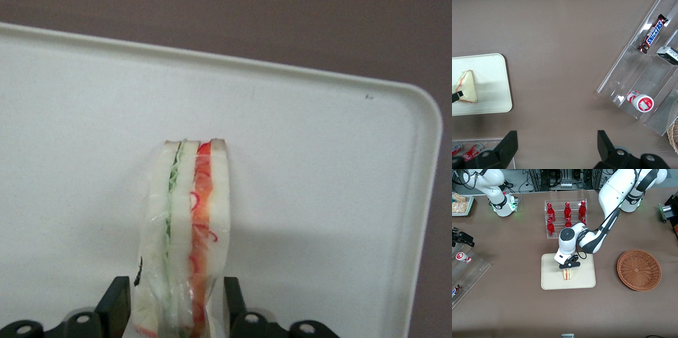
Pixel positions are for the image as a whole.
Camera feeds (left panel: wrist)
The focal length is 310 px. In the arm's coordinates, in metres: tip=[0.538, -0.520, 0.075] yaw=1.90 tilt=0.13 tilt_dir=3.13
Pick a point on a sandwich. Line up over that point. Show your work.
Sandwich: pixel (187, 236)
Where the gripper would land: (177, 290)
Error right in the picture ≈ 0.006 m
Error up in the picture ≈ 0.029 m
Picture right, in the arm's axes = (cos(yaw), sin(yaw)) = (cos(1.90), sin(1.90)) = (-0.323, 0.946)
Picture up, in the arm's axes = (-sin(yaw), cos(yaw)) = (-0.946, -0.323)
Move = error right × picture right + error up × picture up = 0.006 × (-0.323, 0.946) + 0.029 × (-0.946, -0.323) = (-0.029, -0.004) m
New position = tip + move = (0.538, -0.520) + (-0.029, -0.004) = (0.509, -0.524) m
Distance to move = √((-0.029)² + (-0.004)²) = 0.029 m
Lined up before moving (within 0.02 m)? 0.029 ≥ 0.02, so no
